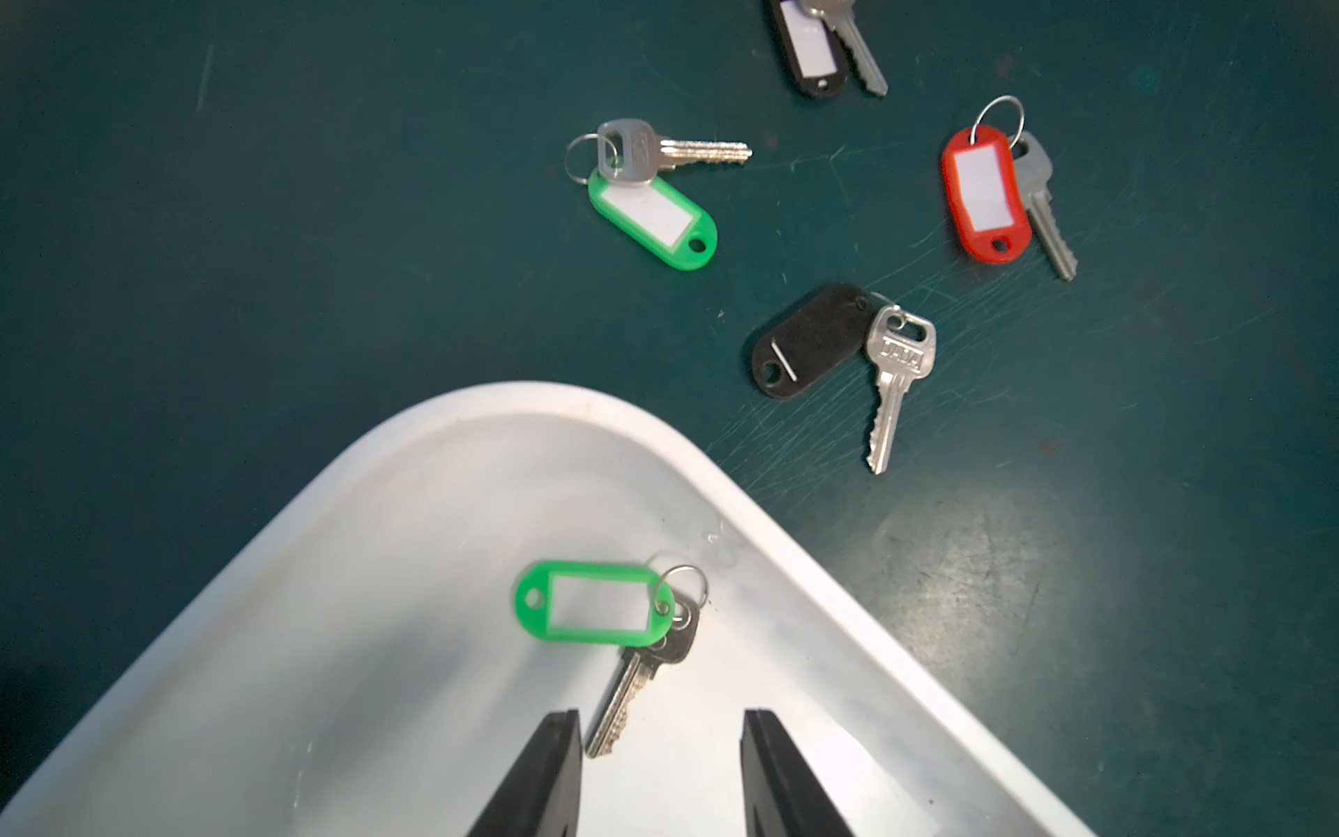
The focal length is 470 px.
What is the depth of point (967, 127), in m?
0.167
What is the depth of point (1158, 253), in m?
0.168
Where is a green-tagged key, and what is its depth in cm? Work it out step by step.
Location: (653, 213)
Edges: (634, 238), (672, 187)
Size in pixels = √((672 − 634)² + (238 − 187)²) = 64 px
Physical size ≈ 2.1 cm
Distance from the camera = focal length × physical size / size in pixels = 470 × 2.1 / 64 = 15.4 cm
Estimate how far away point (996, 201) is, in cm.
16.2
